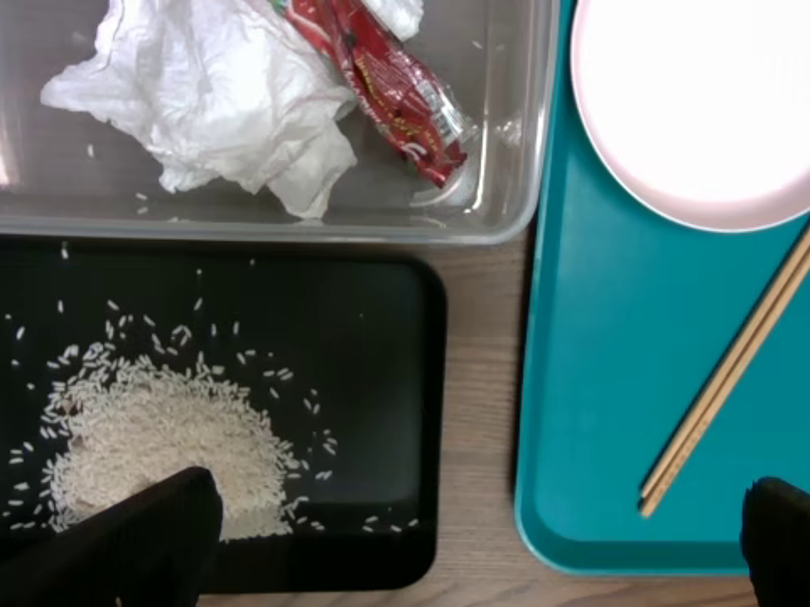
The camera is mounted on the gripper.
* **lateral move to align with the red wrapper:** 0.04 meters to the left.
* **distance from fingertips to the black tray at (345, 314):** 0.23 meters.
* **hand-cam up/down offset from the tool axis to the red wrapper:** 0.04 meters up.
* **remaining stroke from the gripper tips to the red wrapper:** 0.21 meters.
